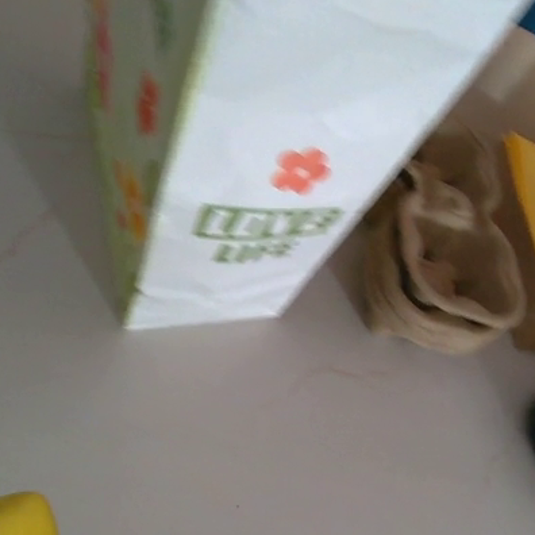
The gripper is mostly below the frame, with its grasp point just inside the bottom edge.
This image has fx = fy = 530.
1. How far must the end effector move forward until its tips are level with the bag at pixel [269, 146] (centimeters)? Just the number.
15.6
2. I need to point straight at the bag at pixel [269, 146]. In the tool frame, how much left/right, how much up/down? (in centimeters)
1.9 left, 4.2 up
